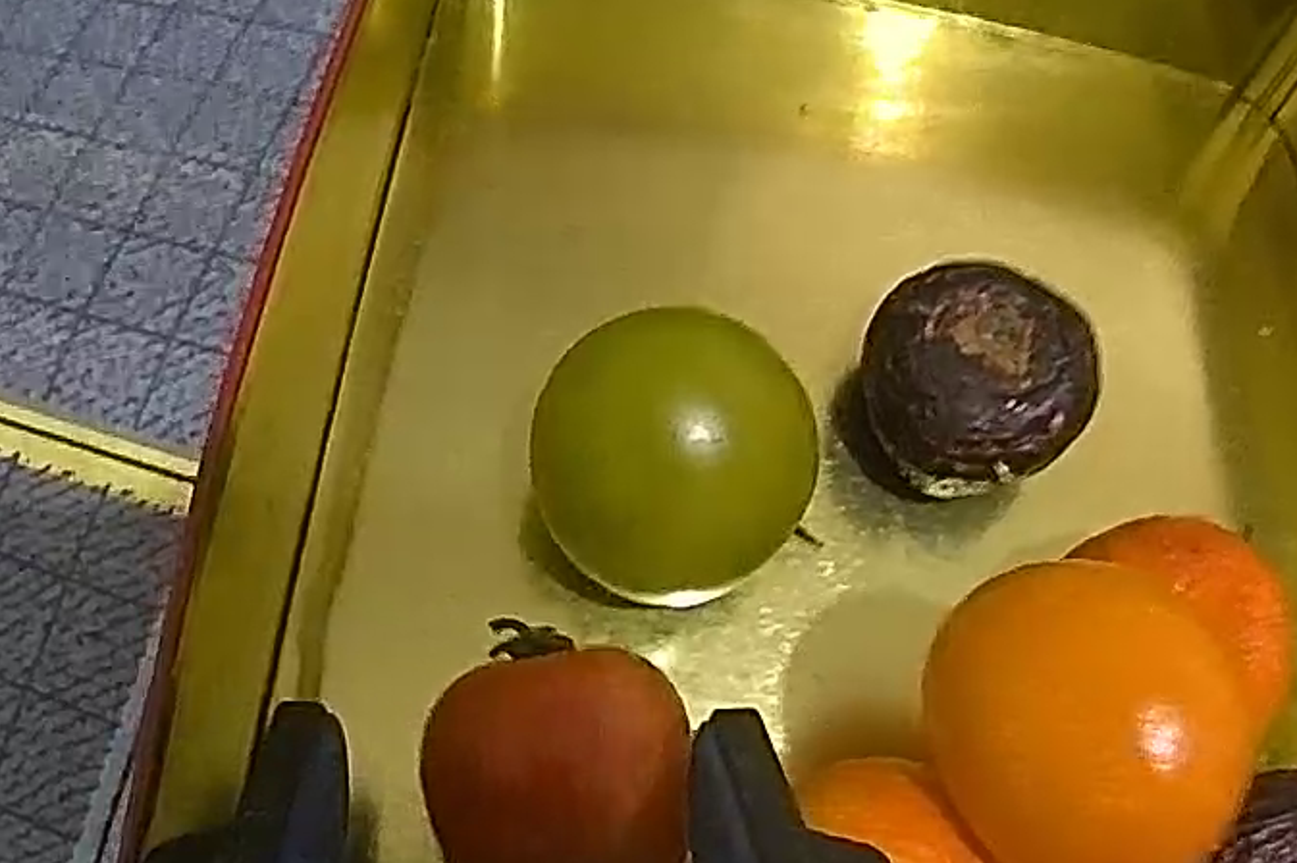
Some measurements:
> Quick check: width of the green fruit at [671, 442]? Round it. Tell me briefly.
That'd be about 4 cm.
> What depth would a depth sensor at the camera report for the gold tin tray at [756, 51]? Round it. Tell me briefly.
I'd say 20 cm.
